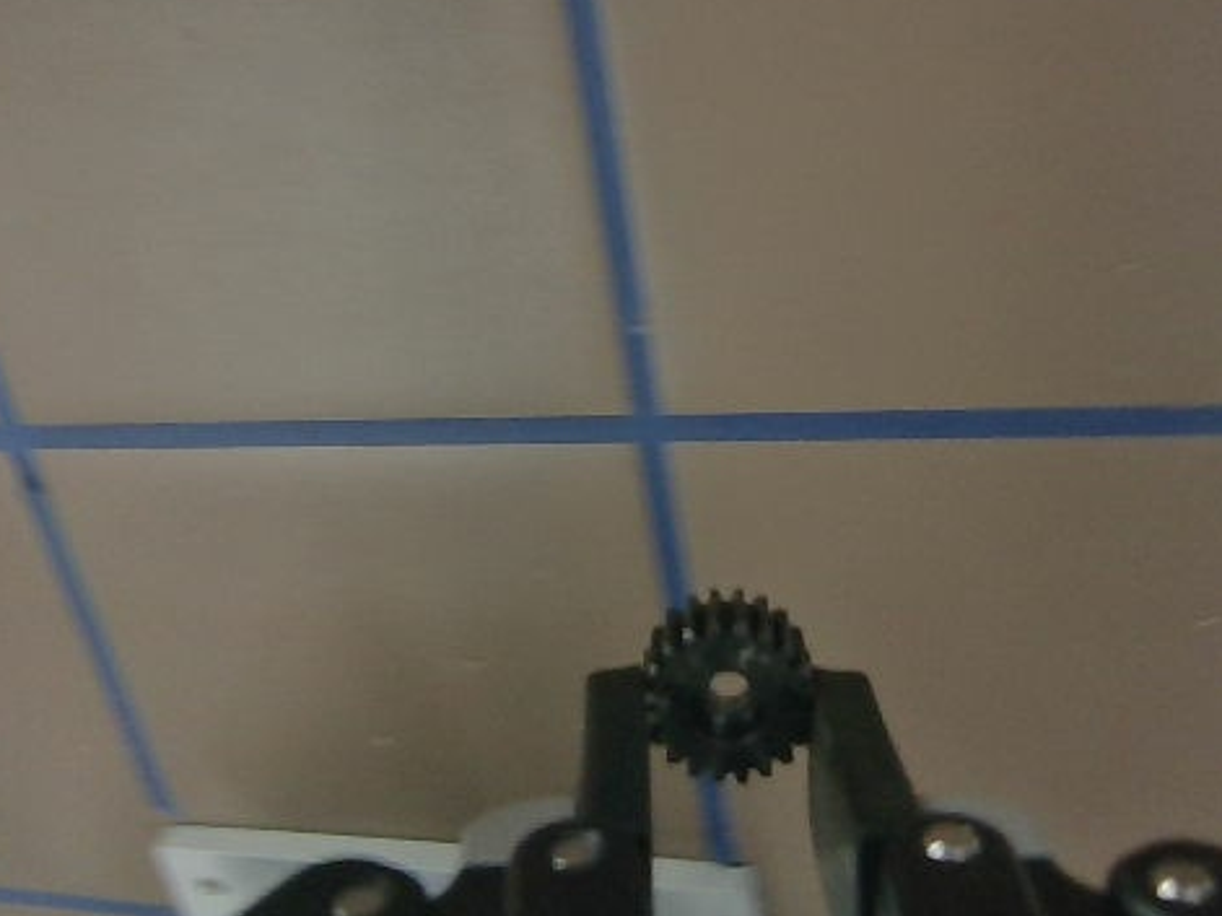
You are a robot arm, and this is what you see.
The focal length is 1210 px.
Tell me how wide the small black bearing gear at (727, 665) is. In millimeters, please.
20 mm.
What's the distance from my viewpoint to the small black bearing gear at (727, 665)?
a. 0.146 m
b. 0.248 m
a
